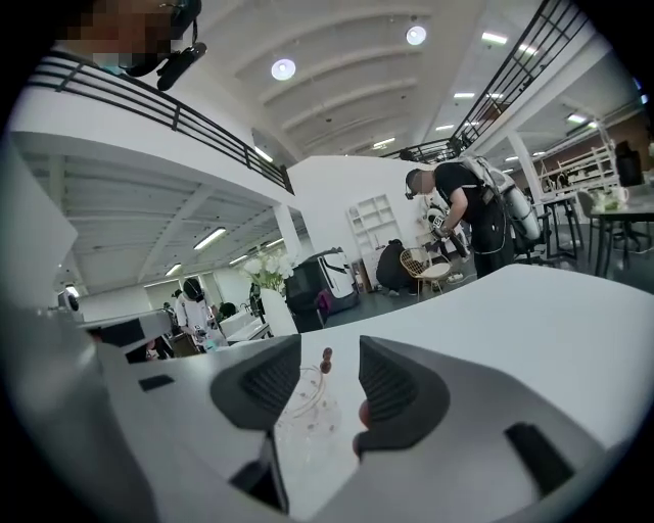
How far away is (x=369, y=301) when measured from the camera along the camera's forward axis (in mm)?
2736

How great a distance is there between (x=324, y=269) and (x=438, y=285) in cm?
188.1

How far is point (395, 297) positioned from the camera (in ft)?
8.114

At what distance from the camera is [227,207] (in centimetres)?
285.6

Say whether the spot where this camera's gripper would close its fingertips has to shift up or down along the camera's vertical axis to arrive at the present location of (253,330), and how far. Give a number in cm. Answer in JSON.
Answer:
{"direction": "down", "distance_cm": 80.3}

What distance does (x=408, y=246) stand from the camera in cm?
348.7

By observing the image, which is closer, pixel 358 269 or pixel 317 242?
pixel 358 269

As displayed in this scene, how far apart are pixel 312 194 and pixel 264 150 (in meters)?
3.827

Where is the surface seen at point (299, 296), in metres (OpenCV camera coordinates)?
(-0.342, 0.421, 1.749)

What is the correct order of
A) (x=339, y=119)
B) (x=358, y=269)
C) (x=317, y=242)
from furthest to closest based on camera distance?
1. (x=339, y=119)
2. (x=317, y=242)
3. (x=358, y=269)

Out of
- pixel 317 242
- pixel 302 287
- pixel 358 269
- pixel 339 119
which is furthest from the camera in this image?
pixel 339 119

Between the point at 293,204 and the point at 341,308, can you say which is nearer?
the point at 341,308

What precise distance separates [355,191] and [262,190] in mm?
2208

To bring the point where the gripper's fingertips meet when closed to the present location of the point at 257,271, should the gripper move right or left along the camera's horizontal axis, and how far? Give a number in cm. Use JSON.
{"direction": "left", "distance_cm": 20.3}

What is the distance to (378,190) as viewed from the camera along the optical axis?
3.515 meters

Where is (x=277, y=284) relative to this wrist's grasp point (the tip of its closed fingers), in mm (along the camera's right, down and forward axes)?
(-151, 20, 348)

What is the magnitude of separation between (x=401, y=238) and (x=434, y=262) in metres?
0.991

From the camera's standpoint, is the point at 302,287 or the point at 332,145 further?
the point at 332,145

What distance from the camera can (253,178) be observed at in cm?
249.2

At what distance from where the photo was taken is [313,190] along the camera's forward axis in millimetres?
3940

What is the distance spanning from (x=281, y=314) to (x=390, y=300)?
239.2 cm

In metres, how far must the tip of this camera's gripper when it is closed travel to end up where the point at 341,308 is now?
2.713

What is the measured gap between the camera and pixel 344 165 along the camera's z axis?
3647mm

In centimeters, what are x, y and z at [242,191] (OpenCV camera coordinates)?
(-141.3, -113.0, 220.1)

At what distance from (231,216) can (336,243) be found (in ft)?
8.859

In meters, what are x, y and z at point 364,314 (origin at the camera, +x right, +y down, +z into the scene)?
(0.555, 0.850, 2.341)

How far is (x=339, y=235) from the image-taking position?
3849 mm
